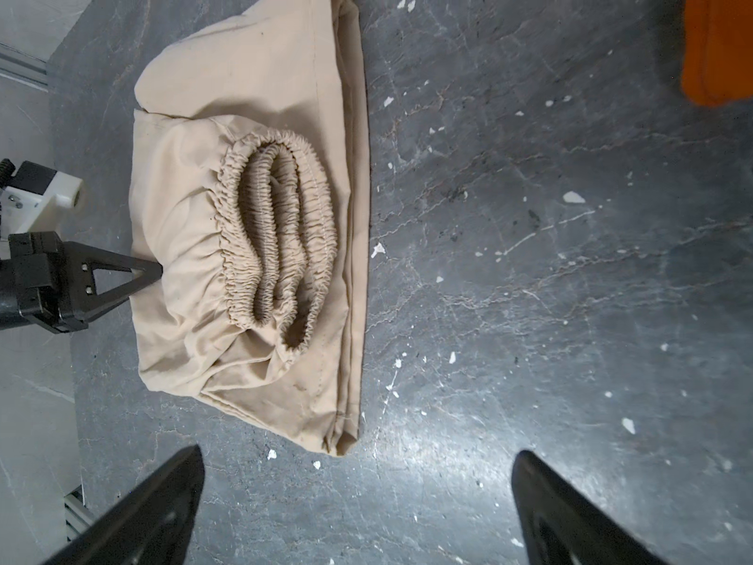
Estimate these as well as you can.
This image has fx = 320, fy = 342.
Taken left-right from the claw, the oval waistband at (277, 234) is located 0.055 m to the left.
To line up with the beige shorts at (199, 294), the gripper must shift left.
